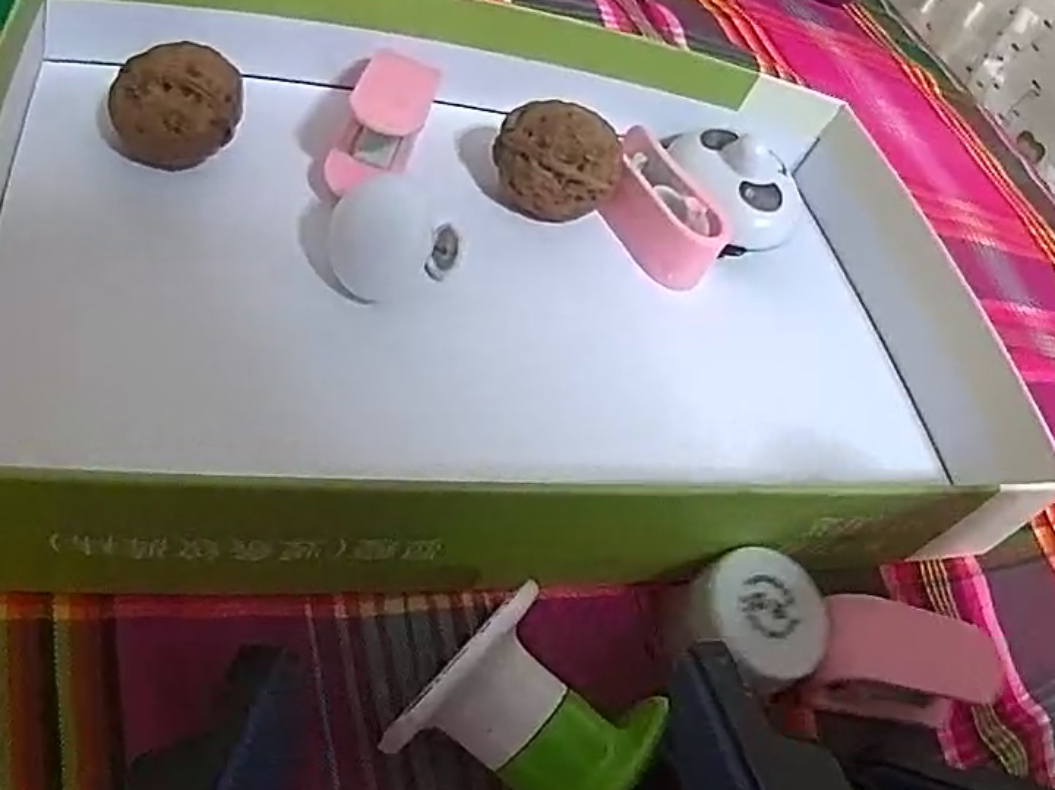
Q1. need width of the pink clip seen at (654, 211)
In mm, please. Number only.
A1. 33

Q2. How wide must the gripper open to fit around the white ball seen at (387, 245) (mm)? Number only.
A2. 24

Q3. the pink clip seen at (654, 211) or the box seen at (142, 389) nearer to camera
A3. box

